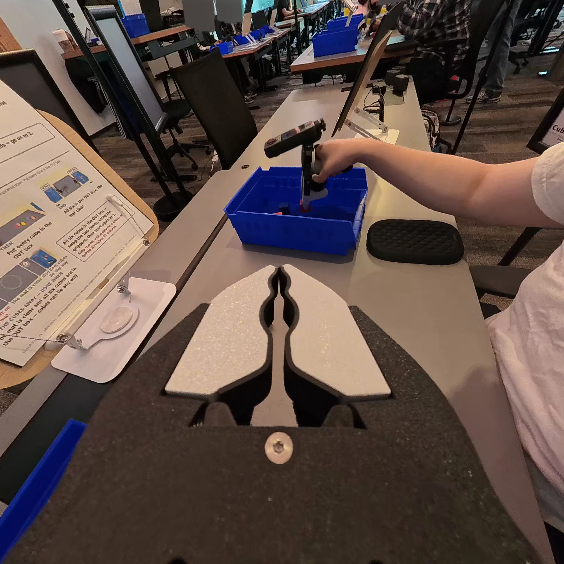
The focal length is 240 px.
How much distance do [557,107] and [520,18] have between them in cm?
458.6

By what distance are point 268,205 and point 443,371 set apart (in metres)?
0.579

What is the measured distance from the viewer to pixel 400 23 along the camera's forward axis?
1.503m

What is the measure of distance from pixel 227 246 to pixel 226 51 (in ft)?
13.764

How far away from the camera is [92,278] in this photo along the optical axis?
0.359m

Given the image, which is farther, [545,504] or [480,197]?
[480,197]

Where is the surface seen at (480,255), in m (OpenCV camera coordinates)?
(1.158, -0.154, 1.383)

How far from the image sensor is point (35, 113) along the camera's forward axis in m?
0.333

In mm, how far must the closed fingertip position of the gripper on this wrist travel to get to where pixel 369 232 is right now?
457

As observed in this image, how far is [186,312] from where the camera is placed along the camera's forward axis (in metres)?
0.489

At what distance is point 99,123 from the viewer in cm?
422.8

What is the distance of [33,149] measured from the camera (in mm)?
326

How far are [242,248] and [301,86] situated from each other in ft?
17.459

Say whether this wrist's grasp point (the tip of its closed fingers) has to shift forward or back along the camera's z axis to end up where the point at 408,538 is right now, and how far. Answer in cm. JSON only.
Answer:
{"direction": "back", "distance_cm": 10.6}

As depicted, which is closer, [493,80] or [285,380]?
[285,380]

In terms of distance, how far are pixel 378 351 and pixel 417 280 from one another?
446 millimetres

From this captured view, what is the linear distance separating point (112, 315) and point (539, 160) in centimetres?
76.6

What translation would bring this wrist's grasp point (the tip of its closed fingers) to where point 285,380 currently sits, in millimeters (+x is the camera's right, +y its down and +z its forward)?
(2, 40, -68)

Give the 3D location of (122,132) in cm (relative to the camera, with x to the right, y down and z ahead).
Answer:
(-172.7, -161.8, 256.9)

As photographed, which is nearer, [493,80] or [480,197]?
[480,197]

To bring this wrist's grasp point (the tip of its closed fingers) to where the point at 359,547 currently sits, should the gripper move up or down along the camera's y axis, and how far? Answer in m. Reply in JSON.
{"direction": "down", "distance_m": 0.050}

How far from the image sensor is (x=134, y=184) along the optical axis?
2703 millimetres

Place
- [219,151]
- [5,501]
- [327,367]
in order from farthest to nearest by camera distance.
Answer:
[219,151] > [5,501] > [327,367]

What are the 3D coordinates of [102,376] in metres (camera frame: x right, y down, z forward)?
(-0.315, 0.166, 0.415)

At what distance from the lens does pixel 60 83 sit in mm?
3635

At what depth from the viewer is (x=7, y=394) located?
1234mm

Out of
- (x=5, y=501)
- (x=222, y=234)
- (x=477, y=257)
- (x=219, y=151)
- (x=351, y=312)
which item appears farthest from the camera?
(x=477, y=257)
